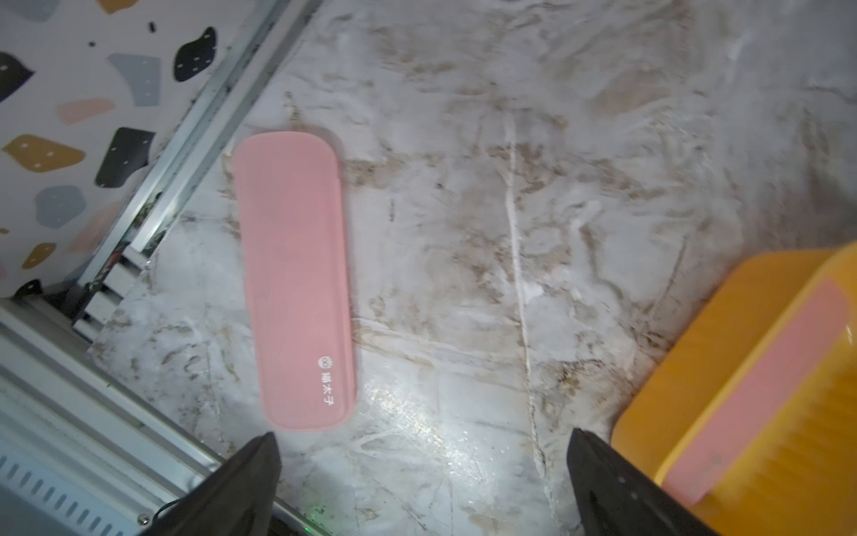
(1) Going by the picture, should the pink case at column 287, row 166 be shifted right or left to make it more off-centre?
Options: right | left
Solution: left
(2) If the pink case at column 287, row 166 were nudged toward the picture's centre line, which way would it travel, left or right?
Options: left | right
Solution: right
